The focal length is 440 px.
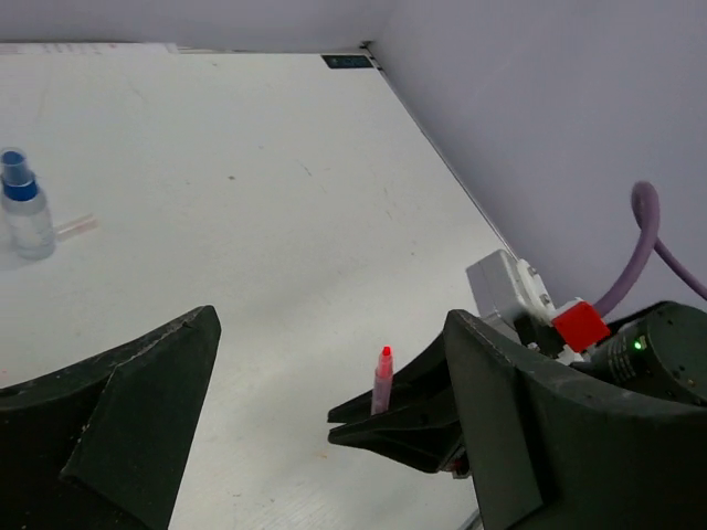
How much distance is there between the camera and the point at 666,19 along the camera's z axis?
53.1 centimetres

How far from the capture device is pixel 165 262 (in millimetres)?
457

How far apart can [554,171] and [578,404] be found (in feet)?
2.326

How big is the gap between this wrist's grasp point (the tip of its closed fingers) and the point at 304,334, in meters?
0.346

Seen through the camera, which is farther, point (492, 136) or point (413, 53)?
point (413, 53)

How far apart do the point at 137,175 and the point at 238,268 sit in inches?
6.17

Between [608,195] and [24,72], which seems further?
[608,195]

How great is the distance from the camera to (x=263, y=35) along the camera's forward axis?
0.702 m

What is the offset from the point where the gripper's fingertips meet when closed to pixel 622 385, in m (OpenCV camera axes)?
(0.157, 0.047, 0.086)

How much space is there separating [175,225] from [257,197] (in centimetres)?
11.3

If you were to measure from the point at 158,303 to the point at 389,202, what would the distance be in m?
0.360

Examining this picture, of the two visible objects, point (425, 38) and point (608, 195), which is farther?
point (425, 38)

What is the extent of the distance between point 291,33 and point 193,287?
507mm

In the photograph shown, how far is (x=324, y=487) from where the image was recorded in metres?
0.420

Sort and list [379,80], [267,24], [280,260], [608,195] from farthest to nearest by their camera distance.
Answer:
1. [379,80]
2. [267,24]
3. [608,195]
4. [280,260]

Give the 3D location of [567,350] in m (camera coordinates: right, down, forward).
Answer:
(0.111, 0.041, 0.216)

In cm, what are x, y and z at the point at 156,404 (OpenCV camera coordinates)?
(-4.5, 3.2, 10.3)

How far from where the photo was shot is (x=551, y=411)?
72mm

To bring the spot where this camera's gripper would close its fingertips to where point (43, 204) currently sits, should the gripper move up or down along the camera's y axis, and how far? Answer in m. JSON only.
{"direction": "up", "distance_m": 0.070}

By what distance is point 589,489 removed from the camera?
0.063m

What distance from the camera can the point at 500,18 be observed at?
0.675 meters

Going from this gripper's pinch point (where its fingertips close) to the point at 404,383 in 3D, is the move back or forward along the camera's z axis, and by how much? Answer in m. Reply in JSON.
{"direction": "forward", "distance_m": 0.144}

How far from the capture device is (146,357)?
0.324ft

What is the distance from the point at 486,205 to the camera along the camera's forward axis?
0.795m

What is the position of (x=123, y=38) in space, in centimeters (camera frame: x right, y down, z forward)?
(-29.9, -31.1, 57.7)

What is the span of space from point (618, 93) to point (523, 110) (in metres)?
0.137

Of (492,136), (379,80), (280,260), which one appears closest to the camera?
(280,260)
